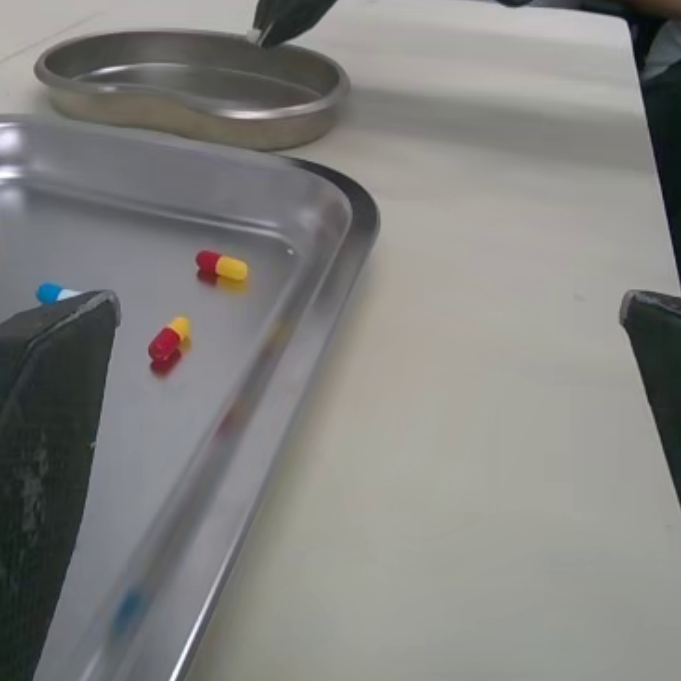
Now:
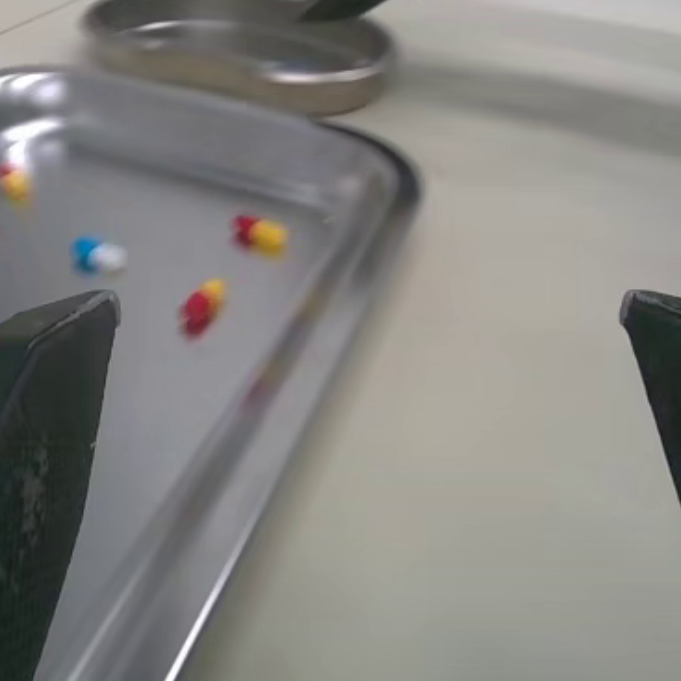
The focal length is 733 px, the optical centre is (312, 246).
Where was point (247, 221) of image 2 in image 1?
[212, 256]
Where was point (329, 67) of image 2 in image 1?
[282, 103]
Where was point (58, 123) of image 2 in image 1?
[16, 171]
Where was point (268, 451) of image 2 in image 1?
[243, 480]
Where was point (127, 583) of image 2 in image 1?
[110, 623]
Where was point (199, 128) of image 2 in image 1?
[157, 169]
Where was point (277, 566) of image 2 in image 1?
[259, 595]
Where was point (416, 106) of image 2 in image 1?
[369, 136]
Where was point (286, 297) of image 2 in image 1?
[253, 329]
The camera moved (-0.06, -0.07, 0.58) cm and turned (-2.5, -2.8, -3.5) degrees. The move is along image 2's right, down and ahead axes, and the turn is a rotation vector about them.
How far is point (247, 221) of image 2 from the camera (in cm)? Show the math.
In image 1: (212, 256)
Lens distortion: small
Without the rotation = (212, 256) rotated by (2.5, 2.8, 3.5) degrees = (249, 219)
Shift in x = 249 - 247 = 2 px, too small to triangulate
Depth ≈ 27.4 cm
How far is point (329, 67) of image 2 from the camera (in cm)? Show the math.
In image 1: (282, 103)
Lens distortion: small
Without the rotation = (282, 103) rotated by (2.5, 2.8, 3.5) degrees = (328, 69)
Shift in y = 69 - 67 = 2 px, too small to triangulate
Depth ≈ 41.2 cm
